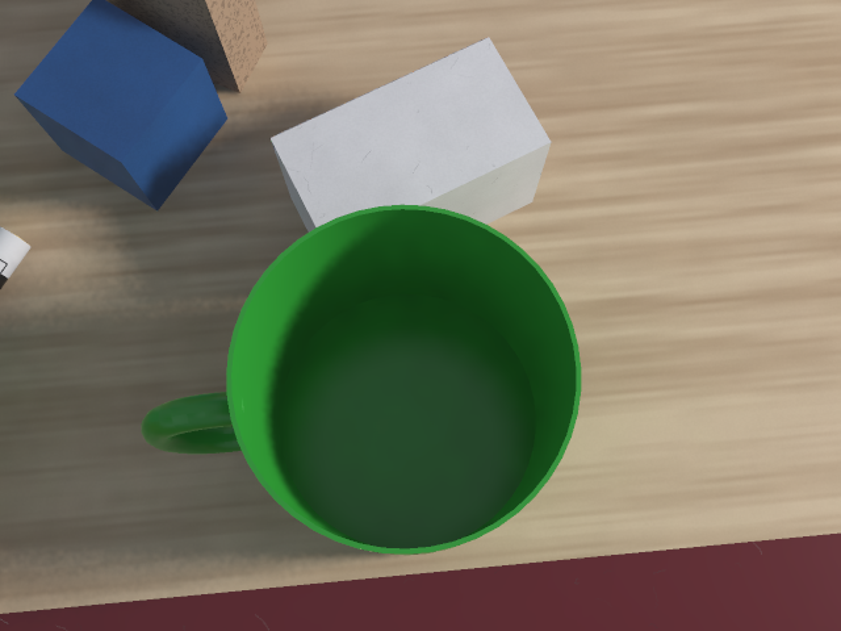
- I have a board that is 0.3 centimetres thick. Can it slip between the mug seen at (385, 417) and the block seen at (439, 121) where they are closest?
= yes
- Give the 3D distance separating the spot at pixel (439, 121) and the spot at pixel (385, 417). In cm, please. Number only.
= 10.6
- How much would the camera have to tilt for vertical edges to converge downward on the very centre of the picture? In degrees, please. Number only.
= 15
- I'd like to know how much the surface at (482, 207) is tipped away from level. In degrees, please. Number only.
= 90
